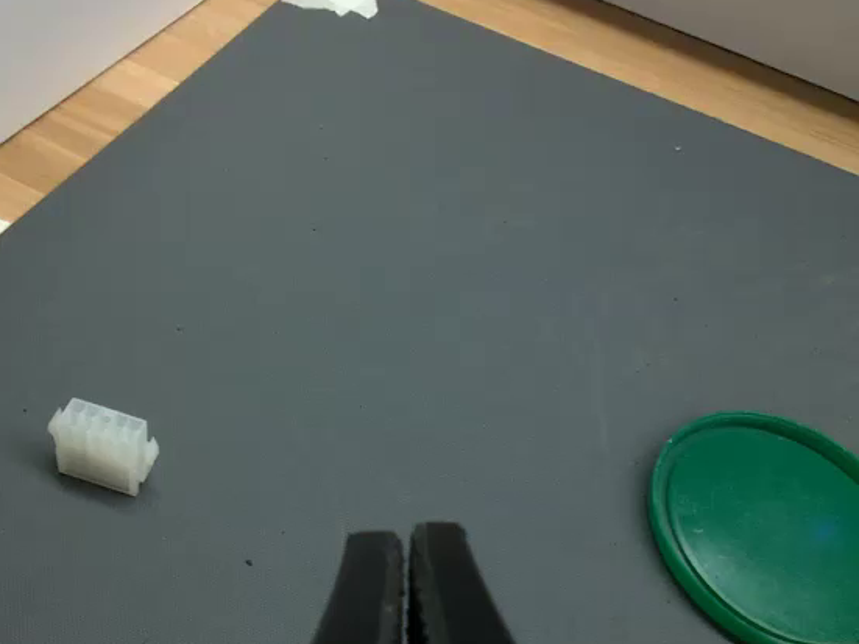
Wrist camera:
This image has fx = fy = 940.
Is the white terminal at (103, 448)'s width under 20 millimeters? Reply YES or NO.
NO
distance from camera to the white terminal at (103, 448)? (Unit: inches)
10.4 inches
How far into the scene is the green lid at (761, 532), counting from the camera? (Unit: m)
0.300 meters
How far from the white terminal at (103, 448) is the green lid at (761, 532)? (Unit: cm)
20.3 centimeters
